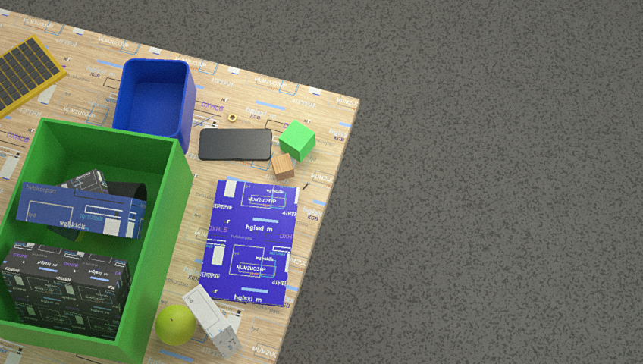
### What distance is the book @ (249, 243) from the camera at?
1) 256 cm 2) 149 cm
2)

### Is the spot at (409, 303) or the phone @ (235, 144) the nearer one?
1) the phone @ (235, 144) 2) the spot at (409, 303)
1)

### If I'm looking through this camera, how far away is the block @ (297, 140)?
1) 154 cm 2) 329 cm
1)

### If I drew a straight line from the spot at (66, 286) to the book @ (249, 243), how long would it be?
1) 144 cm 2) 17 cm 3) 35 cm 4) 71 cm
3)

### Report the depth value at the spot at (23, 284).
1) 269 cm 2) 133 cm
2)

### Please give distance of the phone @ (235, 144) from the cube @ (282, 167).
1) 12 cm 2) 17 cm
1)

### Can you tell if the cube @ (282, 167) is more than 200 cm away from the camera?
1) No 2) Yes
1)

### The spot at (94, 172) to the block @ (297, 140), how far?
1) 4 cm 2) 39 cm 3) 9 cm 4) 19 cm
2)

